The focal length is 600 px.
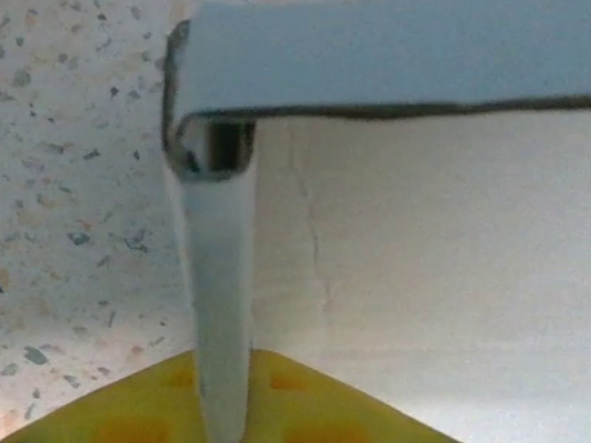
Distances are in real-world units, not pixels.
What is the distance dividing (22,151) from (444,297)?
9.8 centimetres

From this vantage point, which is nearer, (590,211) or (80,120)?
(80,120)

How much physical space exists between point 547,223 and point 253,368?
3.48 inches

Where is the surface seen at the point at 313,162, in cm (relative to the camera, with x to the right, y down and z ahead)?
(0.4, -1.3, 12.8)

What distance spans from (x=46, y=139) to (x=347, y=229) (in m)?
0.067

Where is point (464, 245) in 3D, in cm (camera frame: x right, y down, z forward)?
(3.7, 0.5, 14.0)

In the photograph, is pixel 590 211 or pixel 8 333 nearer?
pixel 8 333

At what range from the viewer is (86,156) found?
12.0 cm

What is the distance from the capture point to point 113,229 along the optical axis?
0.124m

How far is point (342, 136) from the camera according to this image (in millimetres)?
128

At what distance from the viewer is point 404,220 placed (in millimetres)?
136

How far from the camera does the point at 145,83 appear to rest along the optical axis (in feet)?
0.400

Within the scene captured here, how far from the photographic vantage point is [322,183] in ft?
0.425

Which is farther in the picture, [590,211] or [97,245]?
[590,211]

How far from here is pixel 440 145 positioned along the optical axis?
133 mm

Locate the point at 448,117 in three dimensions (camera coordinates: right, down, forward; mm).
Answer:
(32, -22, 129)

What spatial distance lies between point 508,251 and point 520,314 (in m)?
0.016

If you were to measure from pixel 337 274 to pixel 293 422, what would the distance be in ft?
0.213

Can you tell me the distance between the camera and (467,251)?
5.55 inches

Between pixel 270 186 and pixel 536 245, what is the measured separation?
0.208 ft

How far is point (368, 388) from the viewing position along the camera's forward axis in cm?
14.4
